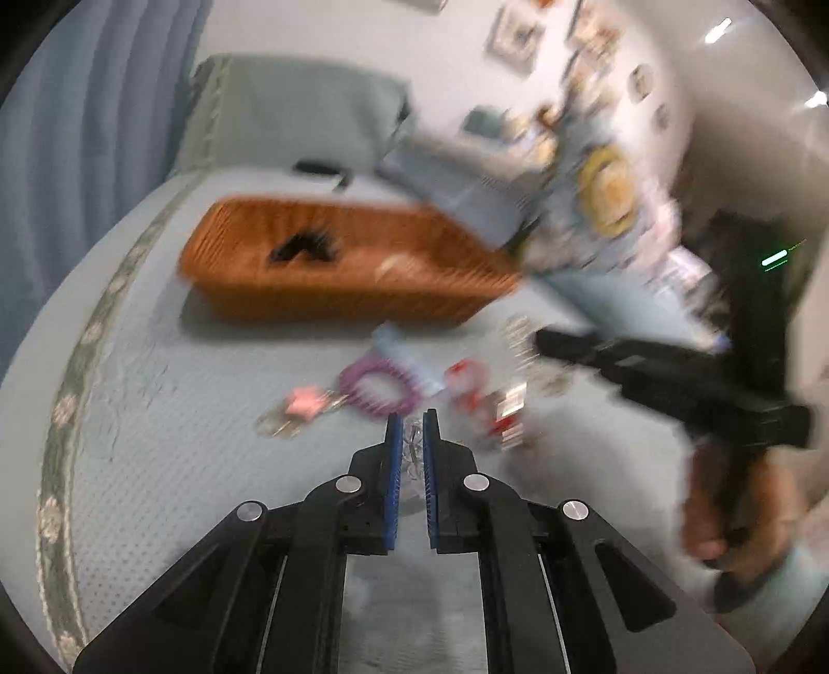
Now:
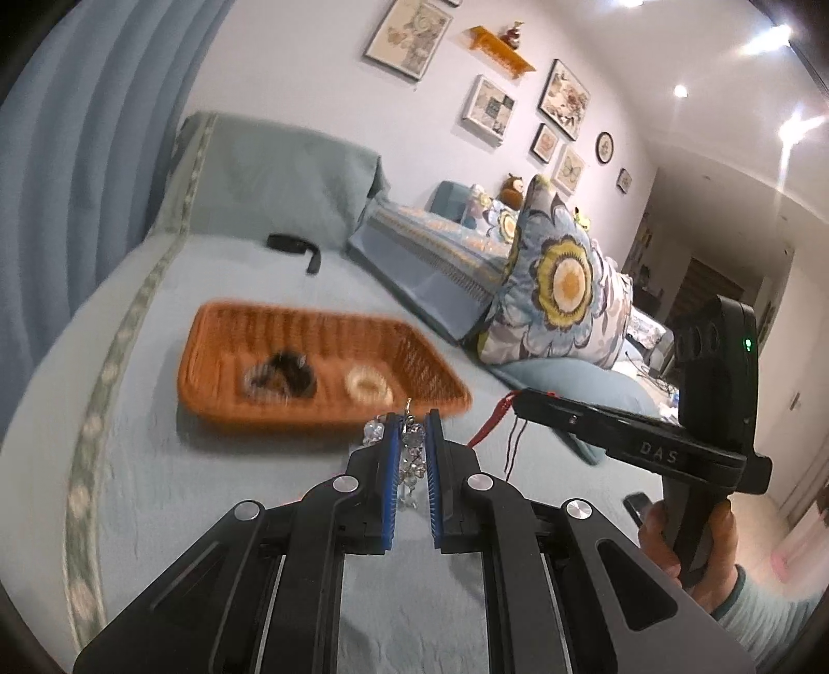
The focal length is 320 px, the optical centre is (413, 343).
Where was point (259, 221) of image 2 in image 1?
[285, 151]
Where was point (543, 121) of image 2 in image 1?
[575, 50]
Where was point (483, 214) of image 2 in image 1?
[518, 138]
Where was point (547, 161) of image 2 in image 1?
[582, 90]
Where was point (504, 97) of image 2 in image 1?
[533, 25]
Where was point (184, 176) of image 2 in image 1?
[202, 117]
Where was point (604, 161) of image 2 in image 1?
[642, 94]
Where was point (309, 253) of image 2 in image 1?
[338, 176]
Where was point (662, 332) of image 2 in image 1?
[704, 274]
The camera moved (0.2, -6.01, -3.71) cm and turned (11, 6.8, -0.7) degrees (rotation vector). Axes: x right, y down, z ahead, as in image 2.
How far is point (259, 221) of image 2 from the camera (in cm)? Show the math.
Same point in image 1: (285, 151)
Lens distortion: too large to triangulate
Estimated depth ~ 95.4 cm
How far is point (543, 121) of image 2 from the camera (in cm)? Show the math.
Same point in image 1: (575, 50)
Lens distortion: too large to triangulate
Estimated depth ~ 152.2 cm
